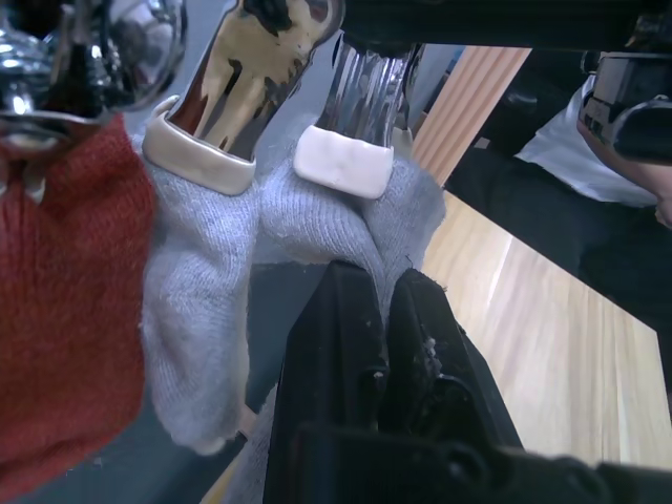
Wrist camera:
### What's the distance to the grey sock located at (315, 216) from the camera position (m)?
0.090 m

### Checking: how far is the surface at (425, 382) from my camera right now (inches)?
2.5 in

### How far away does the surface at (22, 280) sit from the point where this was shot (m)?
0.065 m

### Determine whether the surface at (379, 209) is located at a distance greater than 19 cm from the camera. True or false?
false

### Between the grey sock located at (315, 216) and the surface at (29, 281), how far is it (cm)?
5.2 cm

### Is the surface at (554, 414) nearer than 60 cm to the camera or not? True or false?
true

